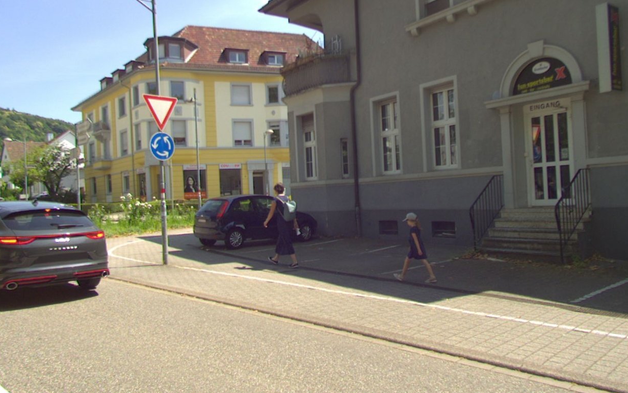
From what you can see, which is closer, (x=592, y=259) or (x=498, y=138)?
(x=592, y=259)

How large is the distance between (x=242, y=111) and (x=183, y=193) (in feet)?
27.3

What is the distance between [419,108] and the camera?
13858 millimetres

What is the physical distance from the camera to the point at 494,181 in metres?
11.9

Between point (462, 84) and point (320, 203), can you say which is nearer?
point (462, 84)

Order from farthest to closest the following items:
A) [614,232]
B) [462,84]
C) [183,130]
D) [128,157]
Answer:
[128,157] → [183,130] → [462,84] → [614,232]

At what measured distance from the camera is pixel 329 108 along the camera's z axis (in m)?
16.1

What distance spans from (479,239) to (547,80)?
12.6ft

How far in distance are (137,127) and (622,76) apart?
37266 mm

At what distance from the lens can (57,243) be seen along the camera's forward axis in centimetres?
669

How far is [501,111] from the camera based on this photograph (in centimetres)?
1183

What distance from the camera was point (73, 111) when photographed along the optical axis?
52.9m

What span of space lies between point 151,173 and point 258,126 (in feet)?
31.5

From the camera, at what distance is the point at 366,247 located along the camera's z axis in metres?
14.0

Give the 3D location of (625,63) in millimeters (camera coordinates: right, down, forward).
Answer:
(5894, -2457, 9782)

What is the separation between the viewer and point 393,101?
1495cm

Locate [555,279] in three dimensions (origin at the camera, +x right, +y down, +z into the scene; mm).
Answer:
(3972, 1331, 8526)

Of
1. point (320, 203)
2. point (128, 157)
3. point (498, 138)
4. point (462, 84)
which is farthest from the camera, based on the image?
point (128, 157)

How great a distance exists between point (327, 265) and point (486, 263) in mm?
3253

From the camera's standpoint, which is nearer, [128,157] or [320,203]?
[320,203]

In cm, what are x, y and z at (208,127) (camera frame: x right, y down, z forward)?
(-866, -543, 4115)

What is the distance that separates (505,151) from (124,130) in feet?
128

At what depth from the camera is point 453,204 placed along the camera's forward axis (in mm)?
13083
